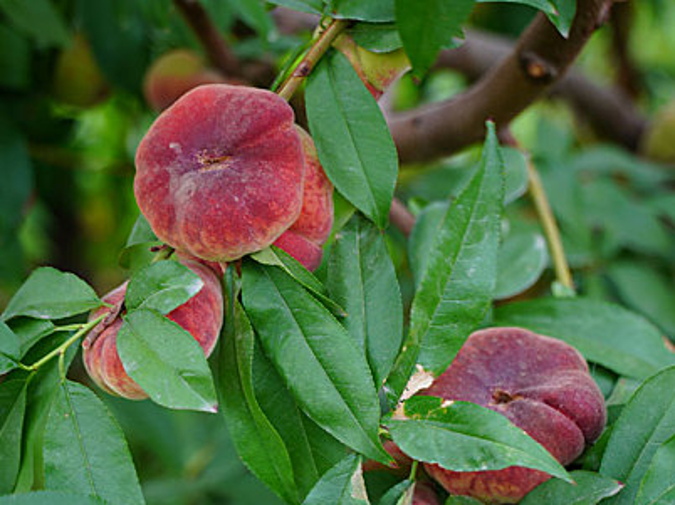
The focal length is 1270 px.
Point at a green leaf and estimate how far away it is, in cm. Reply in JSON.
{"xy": [455, 274], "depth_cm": 45.1}
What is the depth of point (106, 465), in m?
0.43
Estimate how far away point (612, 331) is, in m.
0.53
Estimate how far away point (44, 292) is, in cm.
44.8
